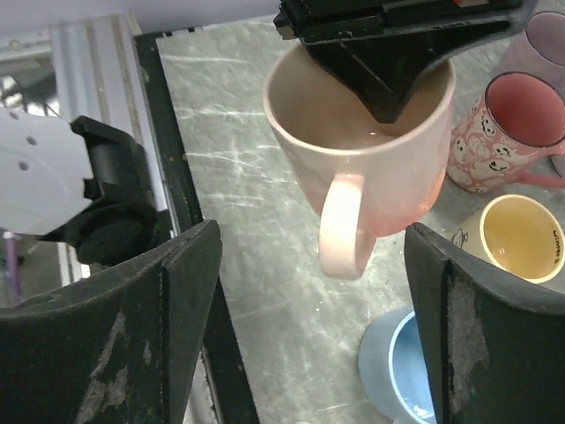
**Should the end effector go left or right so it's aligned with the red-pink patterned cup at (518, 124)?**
Right

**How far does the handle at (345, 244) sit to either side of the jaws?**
Right 1.0cm

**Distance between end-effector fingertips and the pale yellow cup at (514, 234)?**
Approx. 31.0cm

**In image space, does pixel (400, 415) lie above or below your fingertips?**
Below

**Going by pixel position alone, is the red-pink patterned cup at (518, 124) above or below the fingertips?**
Above

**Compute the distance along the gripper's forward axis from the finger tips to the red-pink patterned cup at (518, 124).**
Approx. 24.2cm

